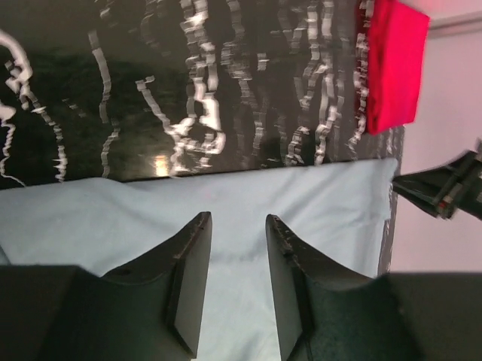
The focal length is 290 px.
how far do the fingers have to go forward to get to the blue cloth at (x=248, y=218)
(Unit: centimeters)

Around 9.0 cm forward.

